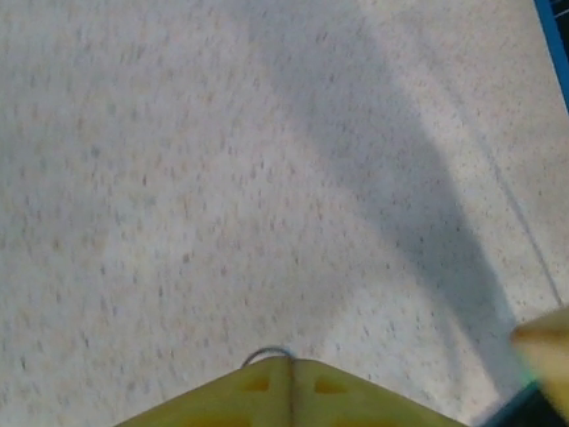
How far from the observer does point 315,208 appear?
0.347 metres

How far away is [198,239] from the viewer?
0.291 metres

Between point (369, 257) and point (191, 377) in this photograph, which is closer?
point (191, 377)

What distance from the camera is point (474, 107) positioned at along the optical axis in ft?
1.615

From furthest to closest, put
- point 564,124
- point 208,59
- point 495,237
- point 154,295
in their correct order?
point 564,124 > point 495,237 > point 208,59 > point 154,295

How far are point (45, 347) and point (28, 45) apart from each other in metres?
0.148

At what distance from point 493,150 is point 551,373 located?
41.6 centimetres

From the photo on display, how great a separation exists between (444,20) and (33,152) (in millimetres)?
401

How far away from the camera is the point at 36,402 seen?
8.99 inches

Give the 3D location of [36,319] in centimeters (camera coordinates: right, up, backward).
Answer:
(-11.4, -4.8, -23.4)

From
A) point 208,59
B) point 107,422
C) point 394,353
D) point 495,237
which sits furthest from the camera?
point 495,237

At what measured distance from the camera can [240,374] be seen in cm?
8.3

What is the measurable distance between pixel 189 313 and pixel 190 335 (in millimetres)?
12

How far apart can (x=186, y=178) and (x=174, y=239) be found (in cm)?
3.6

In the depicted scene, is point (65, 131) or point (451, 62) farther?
point (451, 62)

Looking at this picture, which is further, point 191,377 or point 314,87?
point 314,87

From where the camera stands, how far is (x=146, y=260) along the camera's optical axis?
10.66 inches

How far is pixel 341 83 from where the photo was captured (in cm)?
38.6

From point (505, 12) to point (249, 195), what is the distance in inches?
16.93

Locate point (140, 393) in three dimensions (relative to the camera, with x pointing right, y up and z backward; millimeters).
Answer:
(-72, -89, -256)

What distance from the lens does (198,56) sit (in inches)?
12.34

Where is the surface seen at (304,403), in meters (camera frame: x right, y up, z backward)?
(0.003, -0.027, -0.073)

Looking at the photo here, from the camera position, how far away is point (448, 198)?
1.438ft
